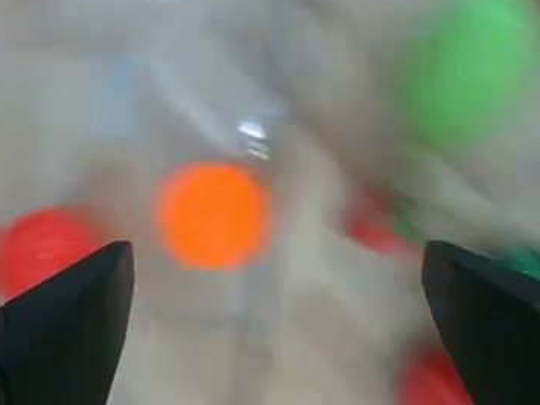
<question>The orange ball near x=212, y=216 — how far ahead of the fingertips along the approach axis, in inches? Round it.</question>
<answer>4 inches</answer>
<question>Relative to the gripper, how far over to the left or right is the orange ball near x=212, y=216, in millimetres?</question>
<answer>left: 26 millimetres</answer>
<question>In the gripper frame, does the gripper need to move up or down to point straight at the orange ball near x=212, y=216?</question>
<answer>down</answer>
